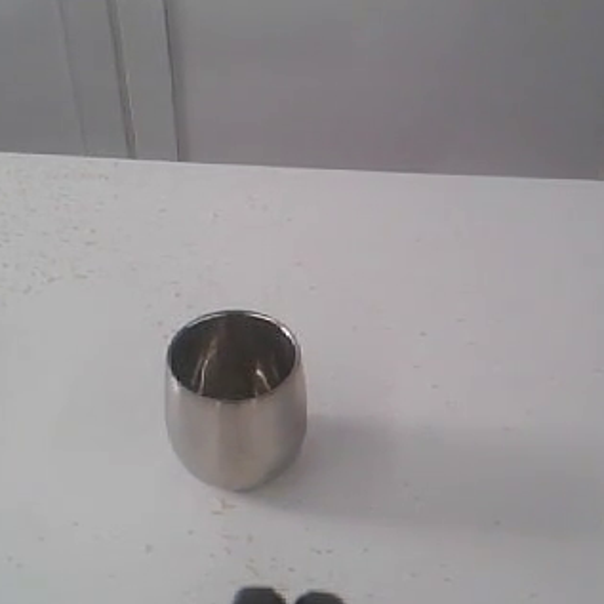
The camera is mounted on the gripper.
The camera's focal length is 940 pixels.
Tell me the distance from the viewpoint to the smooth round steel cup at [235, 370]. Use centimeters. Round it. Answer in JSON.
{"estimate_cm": 50}
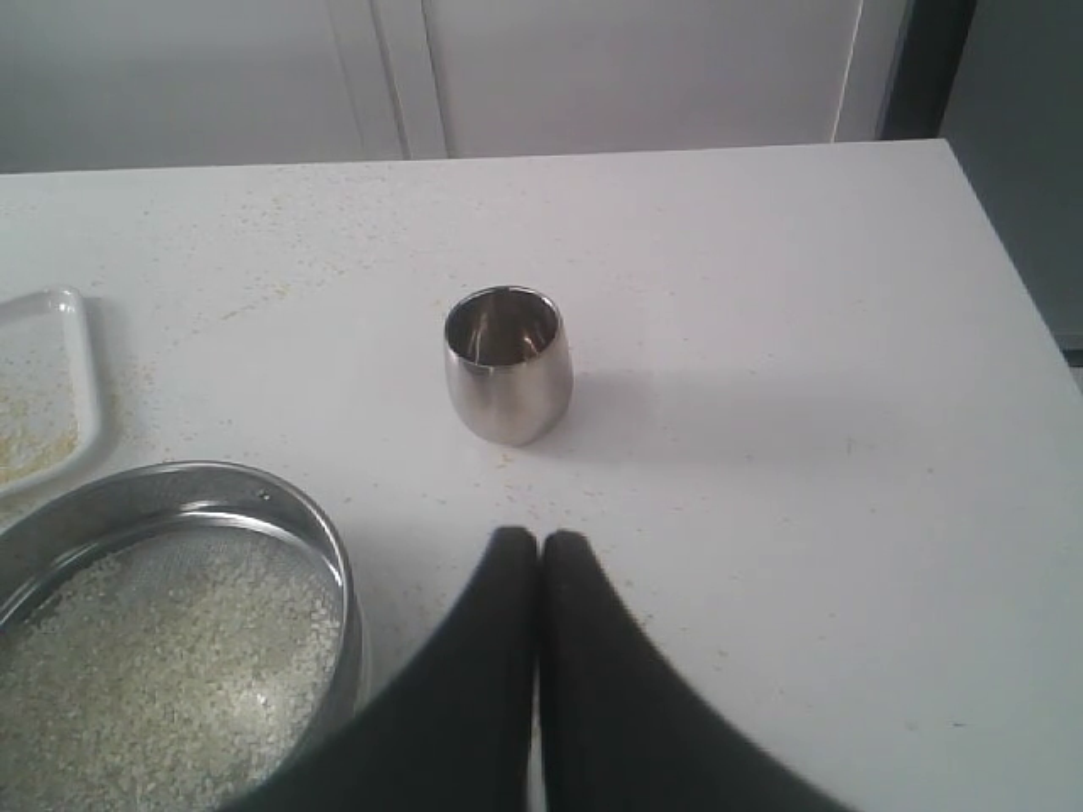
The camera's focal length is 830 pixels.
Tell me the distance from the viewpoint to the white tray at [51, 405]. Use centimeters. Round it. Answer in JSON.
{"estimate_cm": 56}
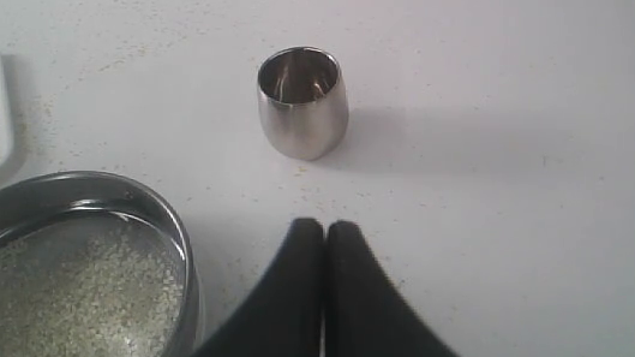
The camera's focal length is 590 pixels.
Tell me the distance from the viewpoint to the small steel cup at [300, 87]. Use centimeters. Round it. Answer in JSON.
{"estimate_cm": 50}
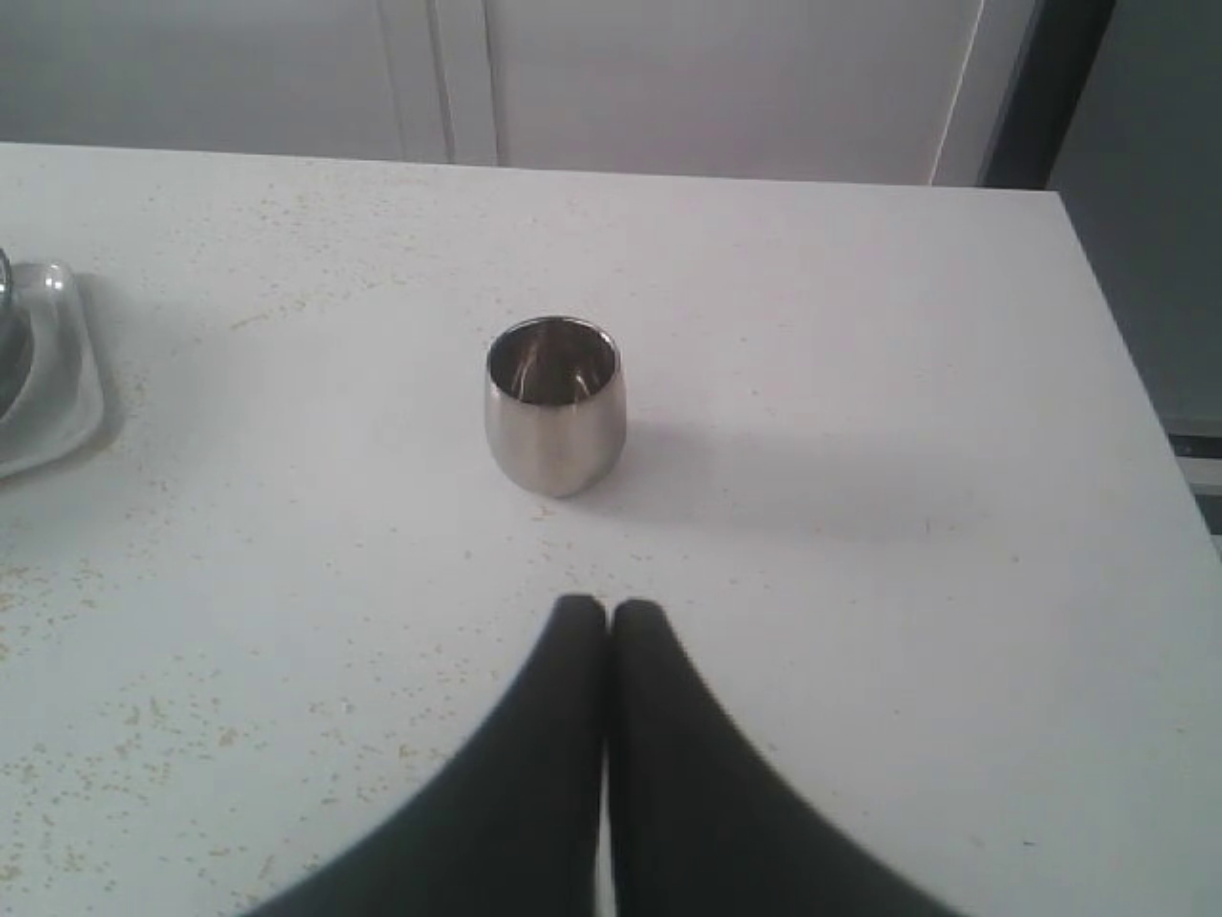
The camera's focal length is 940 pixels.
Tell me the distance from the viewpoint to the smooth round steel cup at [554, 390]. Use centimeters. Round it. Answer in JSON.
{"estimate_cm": 51}
